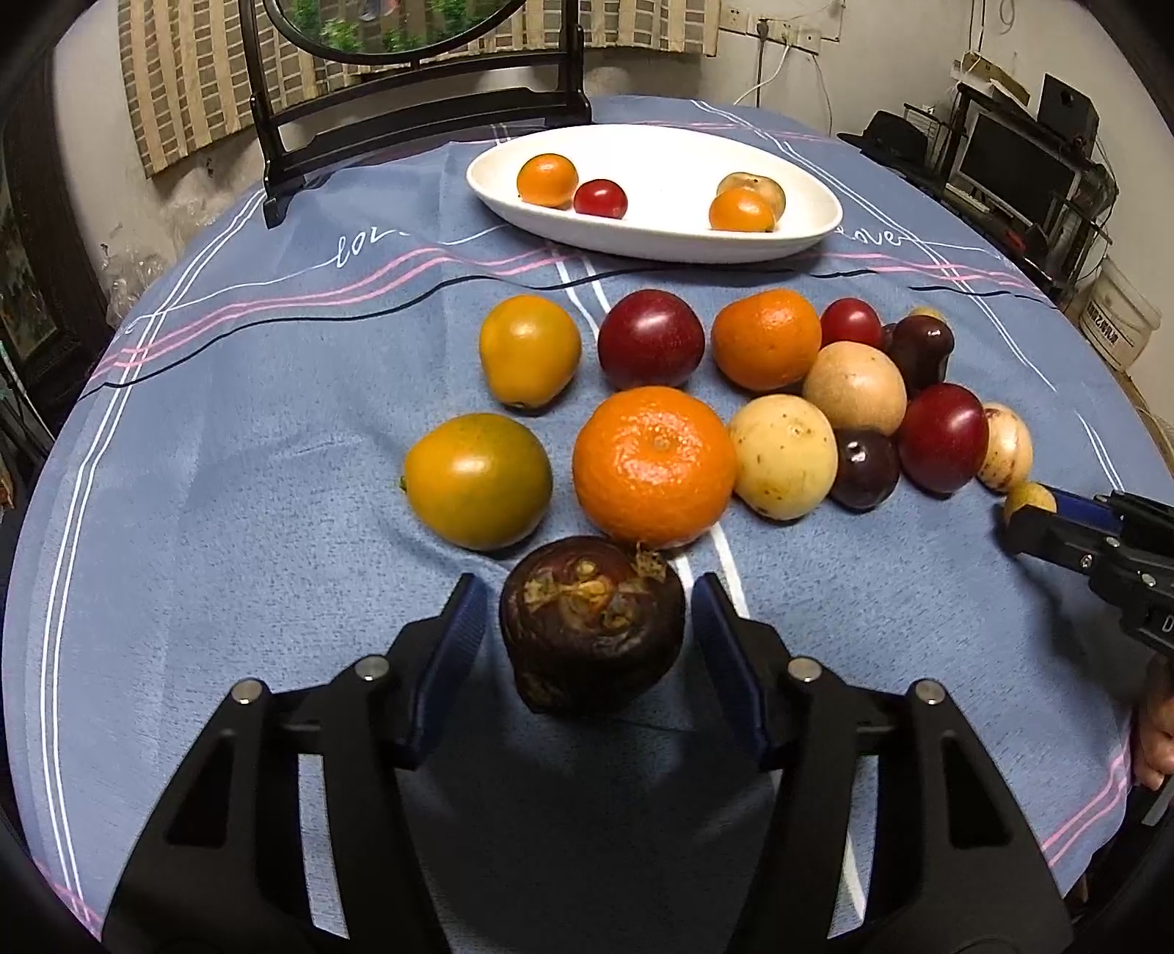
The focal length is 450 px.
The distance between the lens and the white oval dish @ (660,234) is 7.3 inches.
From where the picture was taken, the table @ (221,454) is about 5.8 inches away.
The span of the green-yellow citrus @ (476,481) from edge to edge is 1.5 inches.
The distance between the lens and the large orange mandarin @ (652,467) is 4.4 inches.
